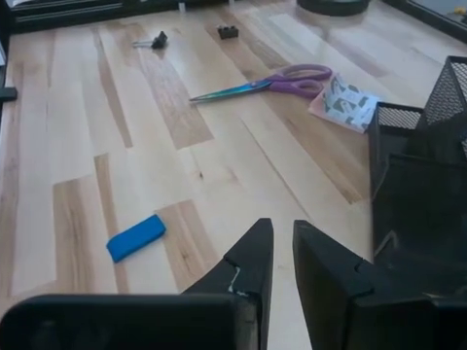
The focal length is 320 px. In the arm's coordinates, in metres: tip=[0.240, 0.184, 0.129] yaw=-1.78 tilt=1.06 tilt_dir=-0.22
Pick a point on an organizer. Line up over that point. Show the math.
Organizer: pixel (456, 243)
Where the gripper would land: (261, 340)
Gap right in the image ~ 0.177 m
Gap up in the image ~ 0.082 m
Image right, in the arm's axes = (cos(yaw), sin(yaw)) = (cos(-1.78), sin(-1.78)) = (-0.208, -0.978)
Image up, in the arm's axes = (-sin(yaw), cos(yaw)) = (0.978, -0.208)
Move = gap right * image right + gap up * image up = 0.177 * (-0.208, -0.978) + 0.082 * (0.978, -0.208) = (0.043, -0.190) m
Goal = tip + move = (0.240, 0.184) + (0.043, -0.190) = (0.283, -0.006) m
Distance to move = sqrt(0.043**2 + (-0.190)**2) = 0.195 m
Already lined up (within 0.02 m)? 0.195 >= 0.02, so no
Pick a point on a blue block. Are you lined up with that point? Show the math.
Blue block: pixel (147, 231)
Where the gripper would land: (261, 340)
Gap right in the image ~ -0.101 m
Gap up in the image ~ 0.087 m
Image right, in the arm's axes = (cos(yaw), sin(yaw)) = (cos(-1.78), sin(-1.78)) = (-0.208, -0.978)
Image up, in the arm's axes = (-sin(yaw), cos(yaw)) = (0.978, -0.208)
Move = gap right * image right + gap up * image up = -0.101 * (-0.208, -0.978) + 0.087 * (0.978, -0.208) = (0.106, 0.081) m
Goal = tip + move = (0.240, 0.184) + (0.106, 0.081) = (0.346, 0.265) m
Distance to move = sqrt(0.106**2 + 0.081**2) = 0.133 m
Lined up (within 0.02 m)? 0.133 >= 0.02, so no
